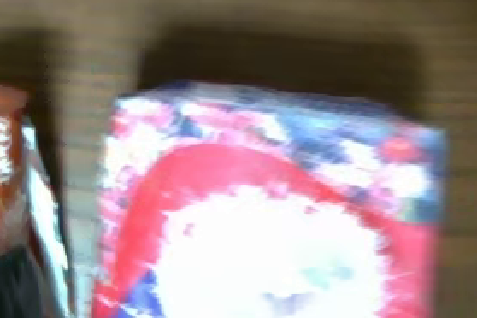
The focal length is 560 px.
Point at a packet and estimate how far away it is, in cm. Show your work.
Location: (272, 187)
Edges: (101, 233), (433, 258)
Apparent size = √((433 - 101)² + (258 - 233)²) = 333 px
True size ≈ 12.4 cm
Distance = focal length · true size / apparent size = 560 · 12.4 / 333 = 20.9 cm
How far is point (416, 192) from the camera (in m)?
0.21
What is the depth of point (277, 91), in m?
0.25
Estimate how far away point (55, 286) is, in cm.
23.6
